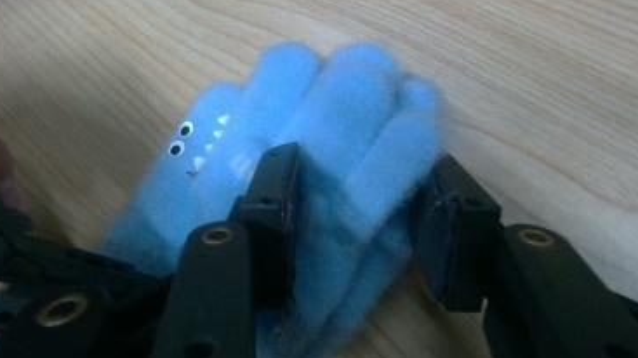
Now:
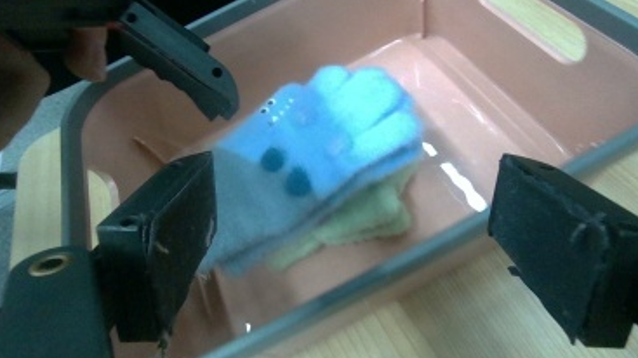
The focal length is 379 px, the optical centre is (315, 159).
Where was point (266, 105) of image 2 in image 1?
moved
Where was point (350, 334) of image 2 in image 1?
out of view
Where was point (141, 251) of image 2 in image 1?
on the gripper
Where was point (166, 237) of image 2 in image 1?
on the gripper
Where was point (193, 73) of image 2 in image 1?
moved
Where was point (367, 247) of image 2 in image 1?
out of view
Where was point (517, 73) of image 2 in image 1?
out of view
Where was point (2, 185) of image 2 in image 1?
out of view
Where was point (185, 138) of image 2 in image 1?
out of view
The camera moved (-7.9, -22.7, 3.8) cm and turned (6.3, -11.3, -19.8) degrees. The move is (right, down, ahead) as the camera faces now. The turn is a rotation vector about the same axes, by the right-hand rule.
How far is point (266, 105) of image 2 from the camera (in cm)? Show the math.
In image 1: it moved, so can't triangulate
Estimated depth ≈ 21.7 cm
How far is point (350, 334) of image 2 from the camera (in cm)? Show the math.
In image 1: out of view, so can't triangulate
Estimated depth ≈ 20.3 cm
